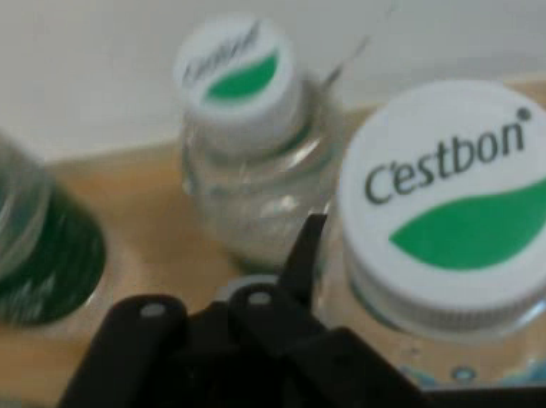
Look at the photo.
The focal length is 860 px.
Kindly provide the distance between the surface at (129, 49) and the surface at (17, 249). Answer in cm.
17.7 cm.
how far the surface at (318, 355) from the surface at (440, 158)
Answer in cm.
4.1 cm.
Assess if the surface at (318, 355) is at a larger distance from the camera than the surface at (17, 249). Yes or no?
No.
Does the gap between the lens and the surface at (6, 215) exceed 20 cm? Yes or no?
Yes.
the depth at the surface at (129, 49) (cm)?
45.3 cm.
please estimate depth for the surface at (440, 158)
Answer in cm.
13.9 cm.
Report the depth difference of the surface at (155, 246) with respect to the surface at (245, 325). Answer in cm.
27.9 cm.
